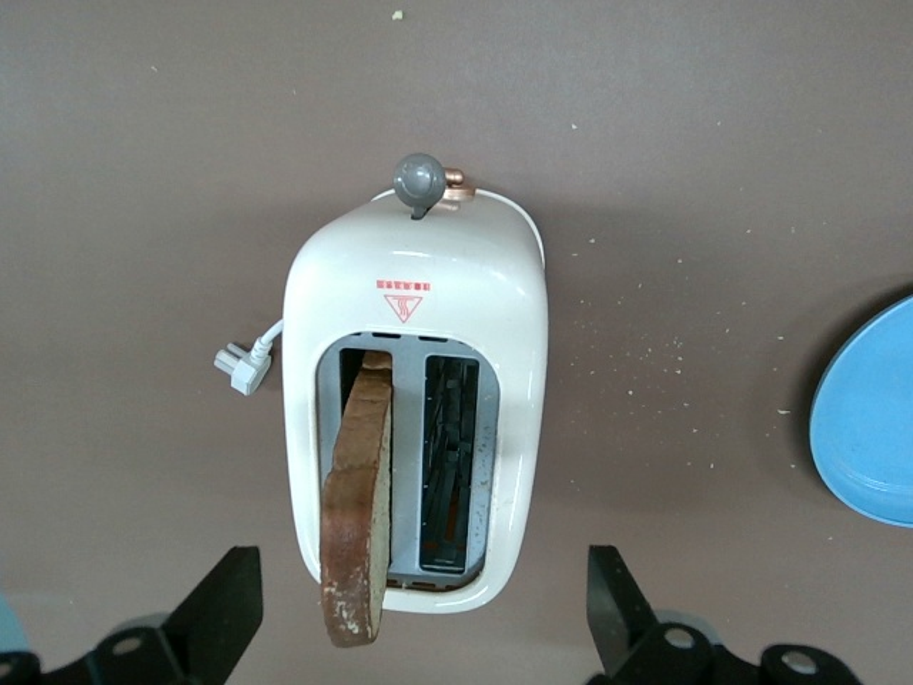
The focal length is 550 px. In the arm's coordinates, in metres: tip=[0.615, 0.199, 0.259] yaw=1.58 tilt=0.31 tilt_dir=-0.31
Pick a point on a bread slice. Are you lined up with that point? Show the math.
Bread slice: at (357, 488)
Where the gripper would land: (463, 384)
Offset right in the picture ≈ -0.036 m
Offset up in the picture ≈ -0.013 m
Picture right, in the arm's axes = (cos(yaw), sin(yaw)) = (cos(1.58), sin(1.58)) = (-0.009, 1.000)
Picture up, in the arm's axes = (-sin(yaw), cos(yaw)) = (-1.000, -0.009)
Move = offset right × picture right + offset up × picture up = -0.036 × (-0.009, 1.000) + (-0.013) × (-1.000, -0.009) = (0.013, -0.036) m
Target = tip + move = (0.615, 0.199) + (0.013, -0.036) = (0.628, 0.163) m
Distance to move = √(0.013² + (-0.036)²) = 0.038 m
Lined up (within 0.02 m)? 0.038 ≥ 0.02, so no
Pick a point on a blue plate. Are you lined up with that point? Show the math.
Blue plate: at (863, 398)
Where the gripper would land: (463, 384)
Offset right in the picture ≈ 0.282 m
Offset up in the picture ≈ -0.070 m
Picture right, in the arm's axes = (cos(yaw), sin(yaw)) = (cos(1.58), sin(1.58)) = (-0.009, 1.000)
Picture up, in the arm's axes = (-sin(yaw), cos(yaw)) = (-1.000, -0.009)
Move = offset right × picture right + offset up × picture up = 0.282 × (-0.009, 1.000) + (-0.070) × (-1.000, -0.009) = (0.067, 0.283) m
Target = tip + move = (0.615, 0.199) + (0.067, 0.283) = (0.682, 0.482) m
Distance to move = √(0.067² + 0.283²) = 0.291 m
Lined up (within 0.02 m)? 0.291 ≥ 0.02, so no
